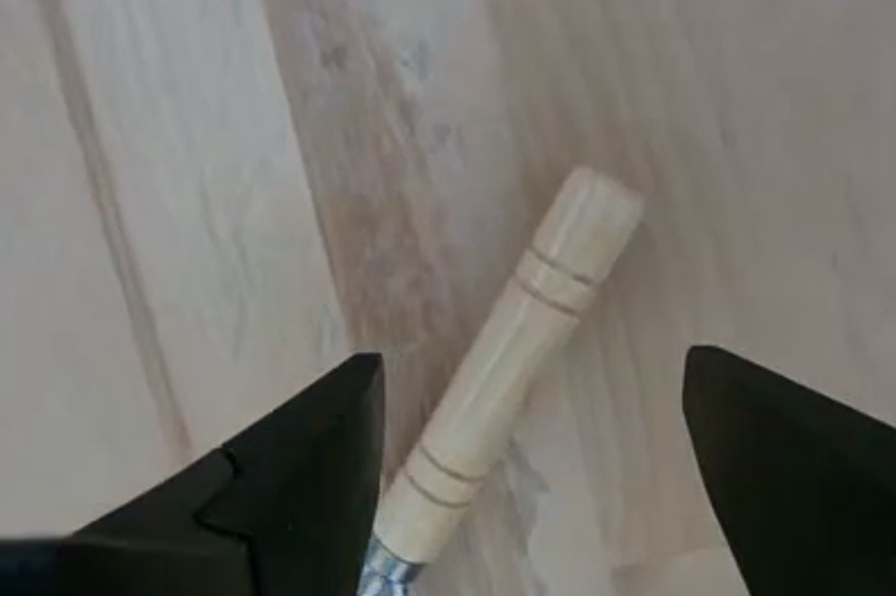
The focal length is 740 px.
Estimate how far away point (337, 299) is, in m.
0.164
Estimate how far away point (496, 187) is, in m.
0.161
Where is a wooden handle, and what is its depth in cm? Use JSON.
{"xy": [594, 214], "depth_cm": 14.1}
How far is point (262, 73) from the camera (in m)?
0.157
